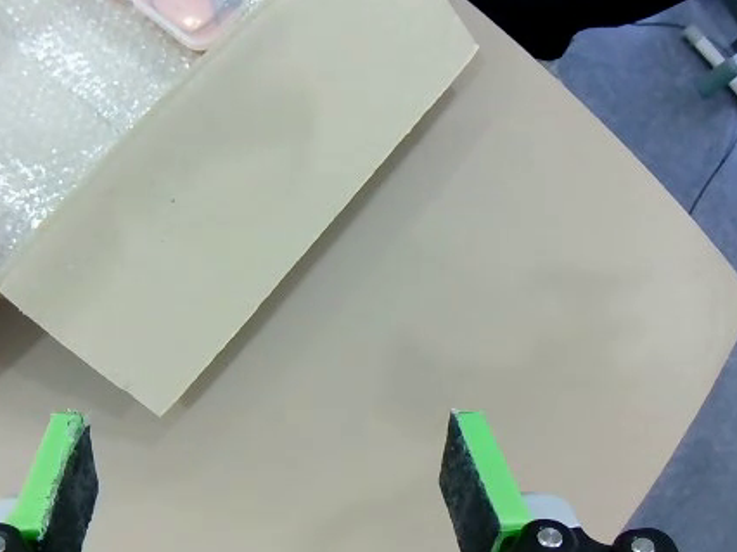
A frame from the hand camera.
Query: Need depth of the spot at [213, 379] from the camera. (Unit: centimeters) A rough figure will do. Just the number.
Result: 40
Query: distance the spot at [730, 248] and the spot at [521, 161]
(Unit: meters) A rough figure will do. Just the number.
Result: 1.44
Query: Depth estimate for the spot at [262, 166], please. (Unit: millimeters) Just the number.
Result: 362
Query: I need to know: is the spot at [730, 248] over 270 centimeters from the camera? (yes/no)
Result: No.
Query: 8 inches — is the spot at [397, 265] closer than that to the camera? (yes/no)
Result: No.
